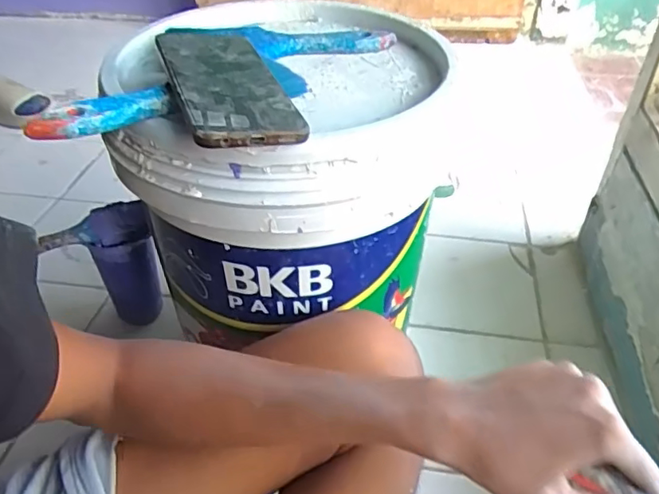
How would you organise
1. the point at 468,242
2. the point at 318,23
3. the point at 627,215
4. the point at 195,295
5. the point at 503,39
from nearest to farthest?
the point at 195,295
the point at 318,23
the point at 627,215
the point at 468,242
the point at 503,39

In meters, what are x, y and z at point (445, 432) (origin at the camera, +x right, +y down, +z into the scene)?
(0.066, 0.106, 0.313)

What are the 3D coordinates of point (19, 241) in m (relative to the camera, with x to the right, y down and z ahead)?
(-0.180, -0.003, 0.319)

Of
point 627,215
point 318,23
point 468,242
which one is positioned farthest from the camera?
point 468,242

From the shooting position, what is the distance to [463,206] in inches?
34.29

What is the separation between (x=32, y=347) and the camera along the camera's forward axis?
0.993 ft

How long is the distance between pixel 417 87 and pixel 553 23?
1275 millimetres

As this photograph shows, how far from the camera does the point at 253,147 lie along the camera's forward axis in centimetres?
35.2

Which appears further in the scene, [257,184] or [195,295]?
[195,295]

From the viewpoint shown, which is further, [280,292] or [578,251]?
[578,251]

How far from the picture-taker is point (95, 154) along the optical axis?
3.407 ft

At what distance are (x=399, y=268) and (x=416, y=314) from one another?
0.25 metres

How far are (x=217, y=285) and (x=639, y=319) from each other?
0.47m

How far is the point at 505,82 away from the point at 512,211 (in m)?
0.81

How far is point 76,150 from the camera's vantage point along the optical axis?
3.382ft

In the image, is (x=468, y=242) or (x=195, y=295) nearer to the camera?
(x=195, y=295)

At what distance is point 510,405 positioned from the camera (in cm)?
30.8

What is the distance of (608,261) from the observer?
0.72 m

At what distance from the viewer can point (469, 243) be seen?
86.7 centimetres

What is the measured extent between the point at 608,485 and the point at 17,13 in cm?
203.8

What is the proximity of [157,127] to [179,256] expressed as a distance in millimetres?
129

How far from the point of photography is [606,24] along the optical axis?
150.2 centimetres

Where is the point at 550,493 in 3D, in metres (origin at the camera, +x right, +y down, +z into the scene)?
(0.121, 0.135, 0.300)
